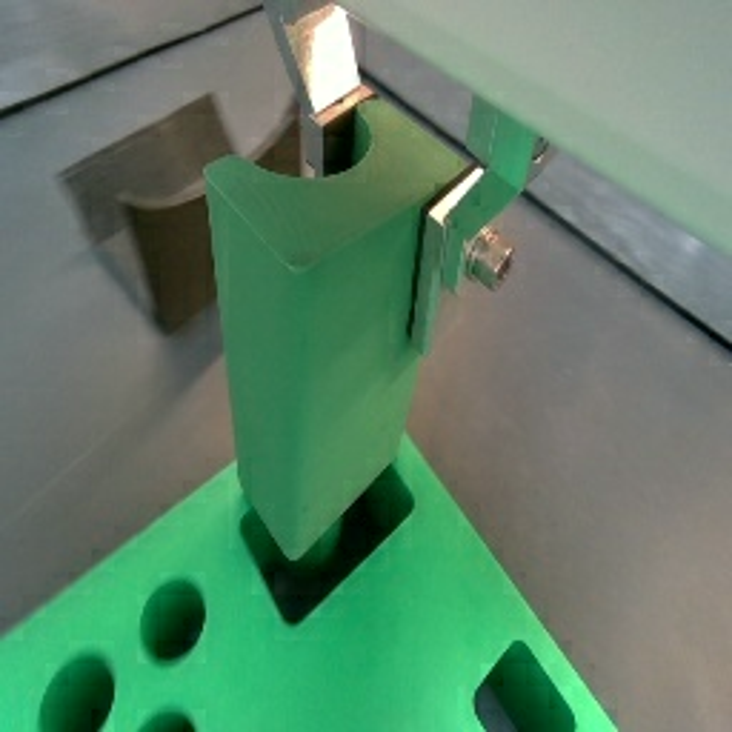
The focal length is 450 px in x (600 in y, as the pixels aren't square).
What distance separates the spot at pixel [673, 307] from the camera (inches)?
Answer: About 12.6 inches
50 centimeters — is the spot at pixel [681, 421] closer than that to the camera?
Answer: Yes
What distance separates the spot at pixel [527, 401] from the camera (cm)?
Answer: About 27.2 centimeters
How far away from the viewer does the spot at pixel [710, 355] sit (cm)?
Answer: About 30.1 centimeters
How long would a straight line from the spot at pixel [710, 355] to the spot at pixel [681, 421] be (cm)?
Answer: About 5.7 centimeters
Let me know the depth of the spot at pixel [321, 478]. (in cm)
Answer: About 14.4 centimeters
